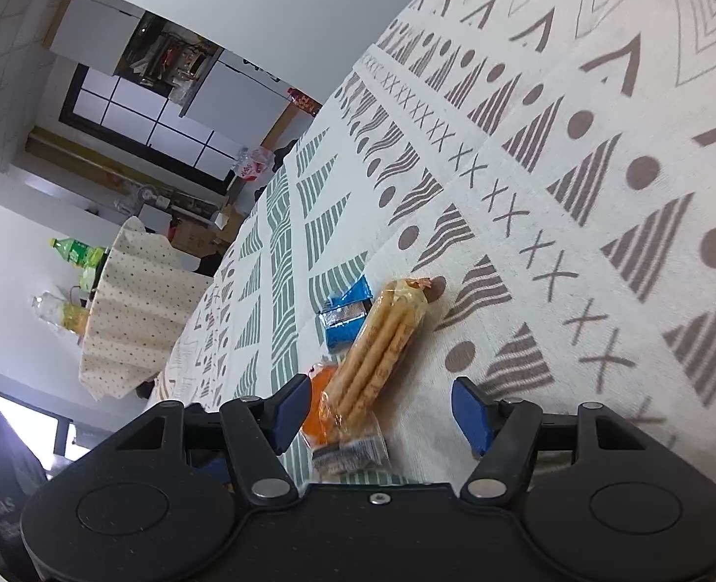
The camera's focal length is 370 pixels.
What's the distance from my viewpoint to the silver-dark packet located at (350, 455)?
about 17.6 cm
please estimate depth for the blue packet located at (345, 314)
about 21.6 cm
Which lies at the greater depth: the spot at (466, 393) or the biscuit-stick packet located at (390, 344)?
the biscuit-stick packet located at (390, 344)
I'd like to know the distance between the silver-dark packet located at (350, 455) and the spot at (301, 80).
about 138.3 cm
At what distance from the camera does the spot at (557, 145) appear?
about 14.9 cm
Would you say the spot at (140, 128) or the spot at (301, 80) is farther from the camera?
the spot at (140, 128)
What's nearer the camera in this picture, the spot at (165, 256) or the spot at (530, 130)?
the spot at (530, 130)
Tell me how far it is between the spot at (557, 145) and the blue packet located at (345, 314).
about 14.9 cm
